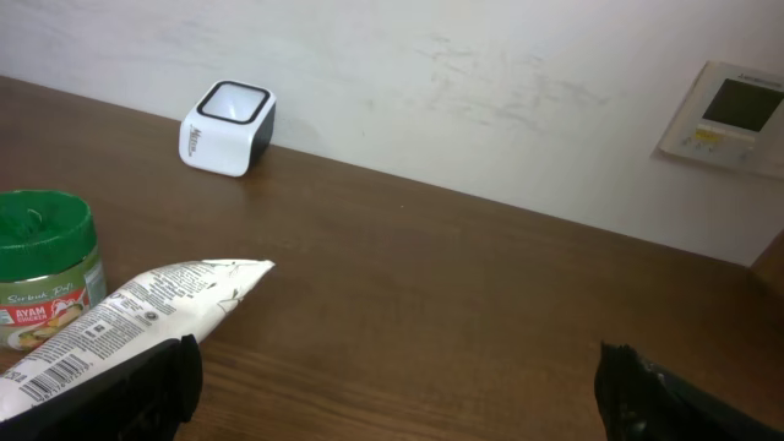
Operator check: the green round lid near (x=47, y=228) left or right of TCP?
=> left
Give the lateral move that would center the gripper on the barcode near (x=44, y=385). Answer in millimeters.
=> left by 168
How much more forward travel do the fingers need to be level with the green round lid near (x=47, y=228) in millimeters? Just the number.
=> 137
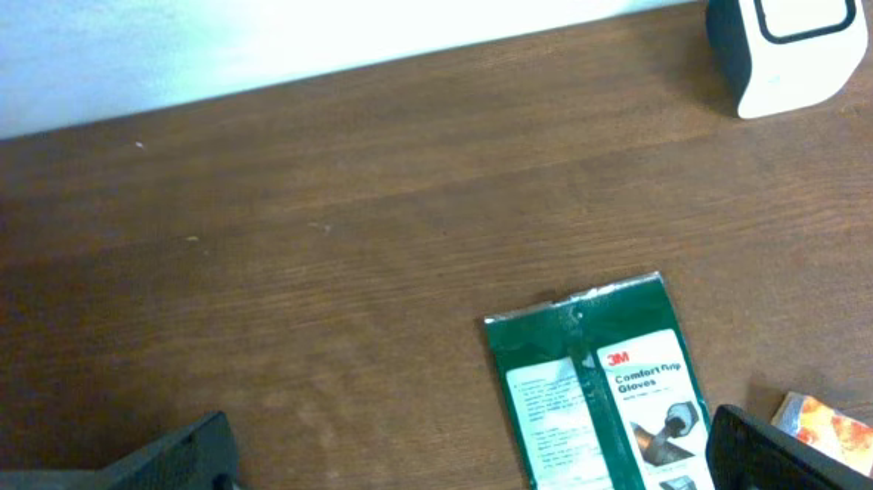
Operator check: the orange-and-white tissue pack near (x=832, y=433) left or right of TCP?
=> right
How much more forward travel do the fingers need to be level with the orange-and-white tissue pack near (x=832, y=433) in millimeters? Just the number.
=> 161
